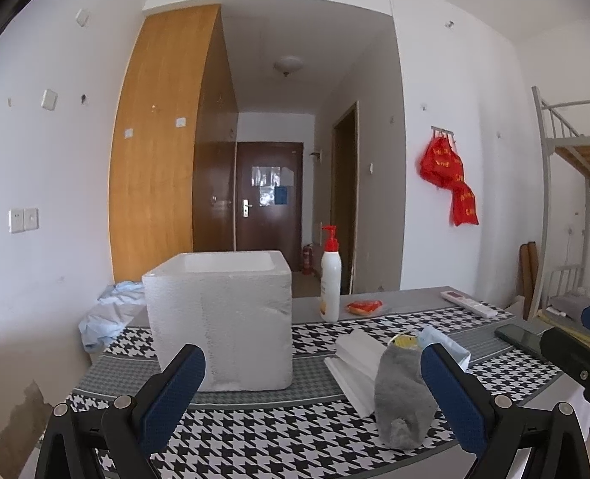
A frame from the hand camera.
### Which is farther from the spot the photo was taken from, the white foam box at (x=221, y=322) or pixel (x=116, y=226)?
Pixel (x=116, y=226)

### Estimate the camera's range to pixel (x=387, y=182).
About 5.7 feet

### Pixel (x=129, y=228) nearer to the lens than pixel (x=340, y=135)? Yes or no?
Yes

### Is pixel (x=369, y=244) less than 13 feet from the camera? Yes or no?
Yes

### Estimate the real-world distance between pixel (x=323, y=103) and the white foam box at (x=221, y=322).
About 12.6 feet

